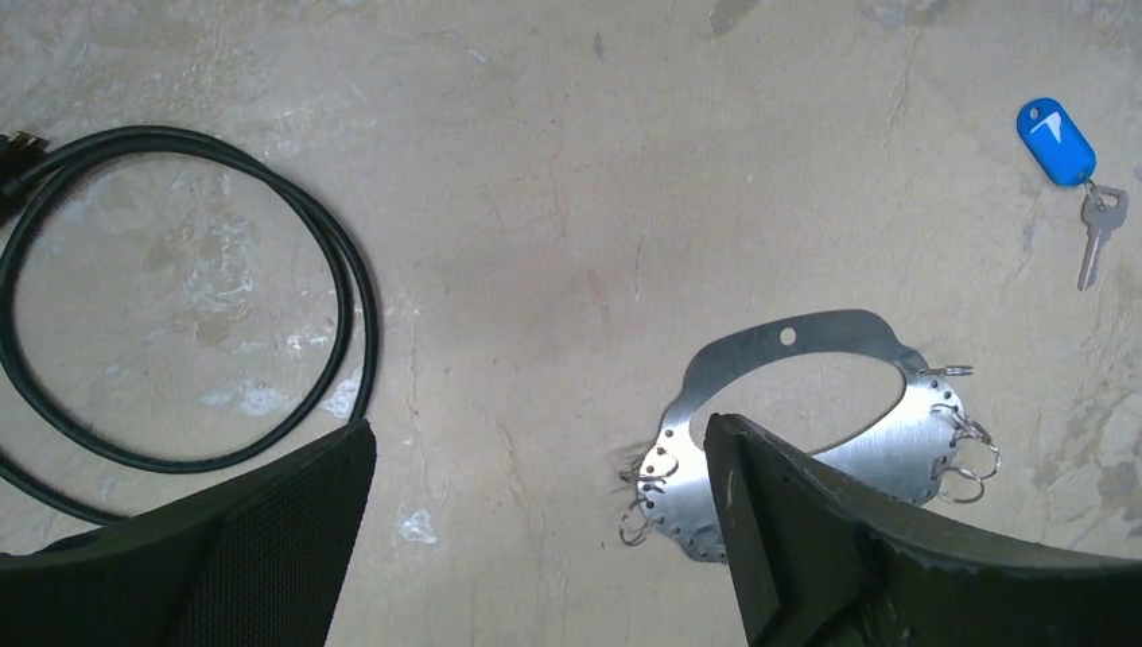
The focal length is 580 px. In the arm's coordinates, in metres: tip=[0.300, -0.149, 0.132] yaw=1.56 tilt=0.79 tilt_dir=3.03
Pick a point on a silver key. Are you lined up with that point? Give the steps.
Silver key: at (1104, 212)
Going straight down, the gripper lands at: (533, 365)
Offset right in the picture ≈ 0.294 m
Offset up in the picture ≈ 0.078 m
Picture right, in the arm's axes = (cos(yaw), sin(yaw)) = (cos(1.56), sin(1.56)) = (0.011, 1.000)
Picture up, in the arm's axes = (-sin(yaw), cos(yaw)) = (-1.000, 0.011)
Move = offset right × picture right + offset up × picture up = 0.294 × (0.011, 1.000) + 0.078 × (-1.000, 0.011) = (-0.075, 0.295) m
Target = tip + move = (0.300, -0.149) + (-0.075, 0.295) = (0.225, 0.146) m
Length of the move = √((-0.075)² + 0.295²) = 0.304 m
Lined up (within 0.02 m)? 0.304 ≥ 0.02, so no
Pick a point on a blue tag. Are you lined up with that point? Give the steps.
Blue tag: at (1052, 138)
Going straight down, the gripper lands at: (533, 365)
Offset right in the picture ≈ 0.255 m
Offset up in the picture ≈ 0.113 m
Picture right, in the arm's axes = (cos(yaw), sin(yaw)) = (cos(1.56), sin(1.56)) = (0.011, 1.000)
Picture up, in the arm's axes = (-sin(yaw), cos(yaw)) = (-1.000, 0.011)
Move = offset right × picture right + offset up × picture up = 0.255 × (0.011, 1.000) + 0.113 × (-1.000, 0.011) = (-0.110, 0.256) m
Target = tip + move = (0.300, -0.149) + (-0.110, 0.256) = (0.190, 0.107) m
Length of the move = √((-0.110)² + 0.256²) = 0.279 m
Lined up (within 0.02 m)? 0.279 ≥ 0.02, so no
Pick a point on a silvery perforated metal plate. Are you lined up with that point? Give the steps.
Silvery perforated metal plate: at (893, 454)
Going straight down, the gripper lands at: (533, 365)
Offset right in the picture ≈ 0.185 m
Offset up in the picture ≈ -0.047 m
Picture right, in the arm's axes = (cos(yaw), sin(yaw)) = (cos(1.56), sin(1.56)) = (0.011, 1.000)
Picture up, in the arm's axes = (-sin(yaw), cos(yaw)) = (-1.000, 0.011)
Move = offset right × picture right + offset up × picture up = 0.185 × (0.011, 1.000) + (-0.047) × (-1.000, 0.011) = (0.049, 0.184) m
Target = tip + move = (0.300, -0.149) + (0.049, 0.184) = (0.349, 0.035) m
Length of the move = √(0.049² + 0.184²) = 0.190 m
Lined up (within 0.02 m)? 0.190 ≥ 0.02, so no
